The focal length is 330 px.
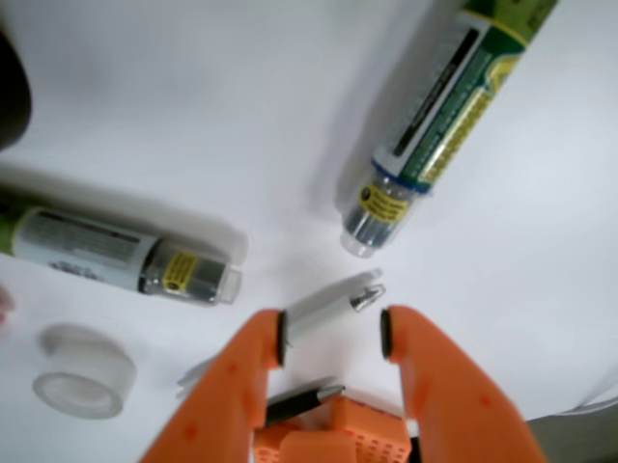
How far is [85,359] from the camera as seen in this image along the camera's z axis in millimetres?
166

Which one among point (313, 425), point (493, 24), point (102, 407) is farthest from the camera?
point (313, 425)

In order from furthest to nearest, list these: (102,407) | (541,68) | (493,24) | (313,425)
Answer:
(313,425) → (102,407) → (541,68) → (493,24)

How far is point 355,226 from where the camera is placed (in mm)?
110

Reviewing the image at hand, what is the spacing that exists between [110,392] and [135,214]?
0.103 meters

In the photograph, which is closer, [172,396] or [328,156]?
[328,156]

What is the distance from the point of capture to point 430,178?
0.097 meters

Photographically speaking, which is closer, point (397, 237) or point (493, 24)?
point (493, 24)

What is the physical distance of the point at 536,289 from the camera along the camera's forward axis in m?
0.154

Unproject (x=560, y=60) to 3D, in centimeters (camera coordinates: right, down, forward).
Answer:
(7.2, -5.3, 9.8)

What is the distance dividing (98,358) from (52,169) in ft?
0.335

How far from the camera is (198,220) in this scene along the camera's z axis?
0.130 metres

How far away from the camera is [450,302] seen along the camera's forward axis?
6.20 inches

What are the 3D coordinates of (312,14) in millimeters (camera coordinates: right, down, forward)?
(-2, -62, 91)

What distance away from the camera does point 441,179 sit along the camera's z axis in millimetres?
121

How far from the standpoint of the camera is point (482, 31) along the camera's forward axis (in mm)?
78

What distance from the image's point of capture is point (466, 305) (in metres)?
0.159

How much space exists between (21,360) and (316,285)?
0.175 meters

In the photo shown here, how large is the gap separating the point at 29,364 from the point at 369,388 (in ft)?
0.643

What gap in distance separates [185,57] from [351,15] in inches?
1.94

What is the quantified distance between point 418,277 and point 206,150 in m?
0.102

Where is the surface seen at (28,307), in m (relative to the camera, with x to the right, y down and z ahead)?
(-0.141, 0.034, 0.158)

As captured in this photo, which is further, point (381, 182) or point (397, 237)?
point (397, 237)
